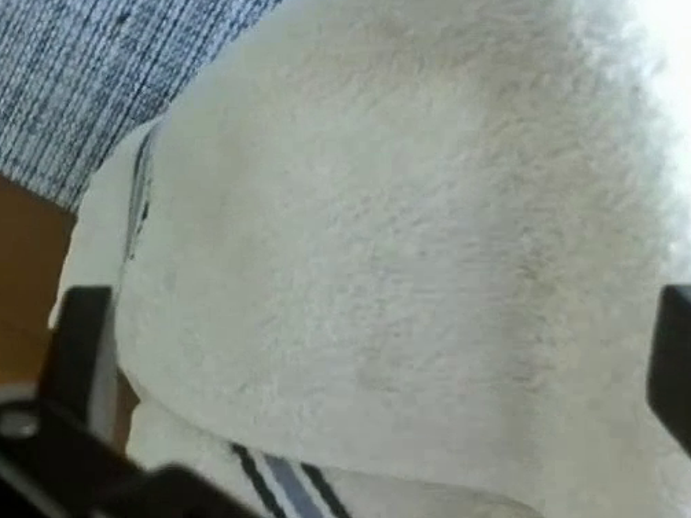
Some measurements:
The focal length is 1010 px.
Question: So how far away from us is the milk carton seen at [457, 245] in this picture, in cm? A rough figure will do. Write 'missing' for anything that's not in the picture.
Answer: missing

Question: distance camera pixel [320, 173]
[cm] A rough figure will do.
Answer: 22 cm

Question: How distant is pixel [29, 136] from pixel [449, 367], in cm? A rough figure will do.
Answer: 19 cm

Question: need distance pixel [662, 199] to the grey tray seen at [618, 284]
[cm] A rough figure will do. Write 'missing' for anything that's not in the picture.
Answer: missing

